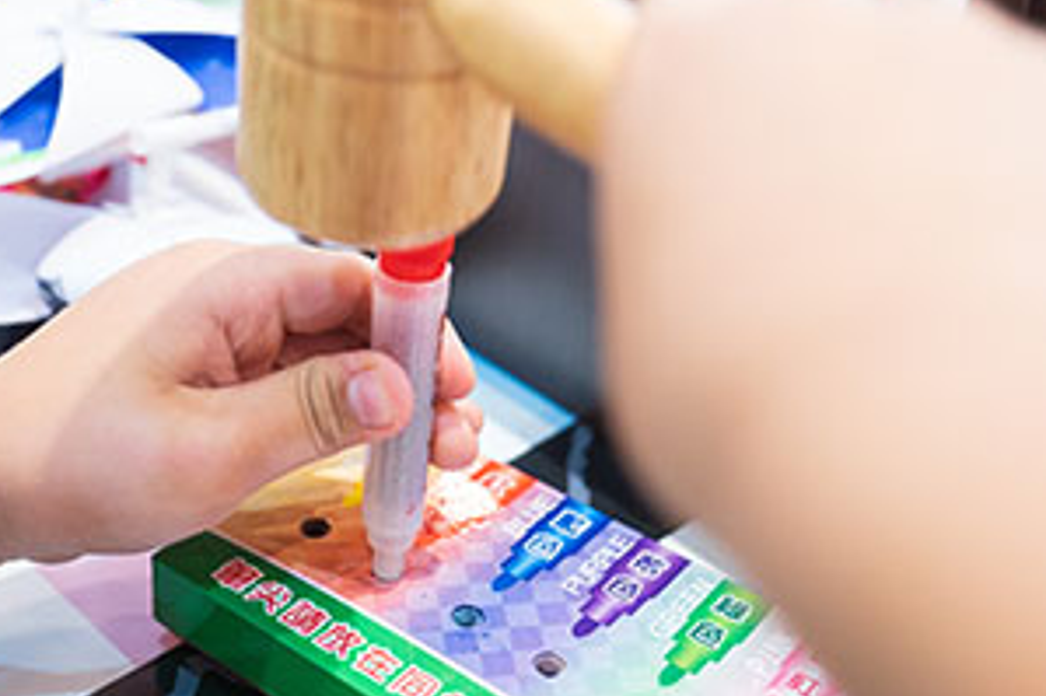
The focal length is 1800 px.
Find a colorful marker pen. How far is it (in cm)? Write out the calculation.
Position in the image: (418, 354)
Edges: (390, 578), (418, 250)
Span in pixels = √((418 − 390)² + (578 − 250)²) = 329 px
Actual span ≈ 9.1 cm
Distance from the camera = focal length × actual span ÷ span in pixels = 1800 × 9.1 ÷ 329 = 49.8 cm
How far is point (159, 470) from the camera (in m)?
0.517
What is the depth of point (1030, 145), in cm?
32.6
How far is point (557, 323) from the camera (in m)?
0.649
